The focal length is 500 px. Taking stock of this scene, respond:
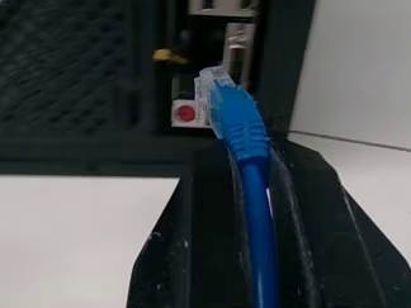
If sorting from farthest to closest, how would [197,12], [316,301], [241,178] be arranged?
[197,12]
[241,178]
[316,301]

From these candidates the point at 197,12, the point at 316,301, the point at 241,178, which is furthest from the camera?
the point at 197,12

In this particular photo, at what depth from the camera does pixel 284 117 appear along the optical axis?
0.231 m

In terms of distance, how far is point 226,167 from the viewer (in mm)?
80

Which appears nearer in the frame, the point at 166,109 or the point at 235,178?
the point at 235,178

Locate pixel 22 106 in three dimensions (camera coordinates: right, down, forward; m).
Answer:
(-0.079, -0.020, 0.214)

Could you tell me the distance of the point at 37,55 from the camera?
0.199m

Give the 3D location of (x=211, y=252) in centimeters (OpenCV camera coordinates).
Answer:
(0.1, 1.3, 6.6)

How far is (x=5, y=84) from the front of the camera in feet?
0.677

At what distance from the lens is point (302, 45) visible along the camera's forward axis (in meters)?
0.211

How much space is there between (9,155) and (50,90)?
0.041 meters

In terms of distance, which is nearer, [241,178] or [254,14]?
[241,178]

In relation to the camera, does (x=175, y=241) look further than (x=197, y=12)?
No

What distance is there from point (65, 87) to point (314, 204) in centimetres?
16.2

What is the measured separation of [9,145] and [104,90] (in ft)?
0.174

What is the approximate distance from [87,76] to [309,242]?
0.529 ft

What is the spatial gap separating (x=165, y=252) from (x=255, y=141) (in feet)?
0.097

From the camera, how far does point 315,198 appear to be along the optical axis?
72 millimetres

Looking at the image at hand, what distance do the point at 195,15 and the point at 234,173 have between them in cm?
13.1

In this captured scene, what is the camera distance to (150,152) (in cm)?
23.7

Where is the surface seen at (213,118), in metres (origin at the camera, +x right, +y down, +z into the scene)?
(0.002, -0.007, 0.104)

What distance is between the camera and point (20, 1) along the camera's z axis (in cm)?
18.4

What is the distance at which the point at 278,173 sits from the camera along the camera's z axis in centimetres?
7.8
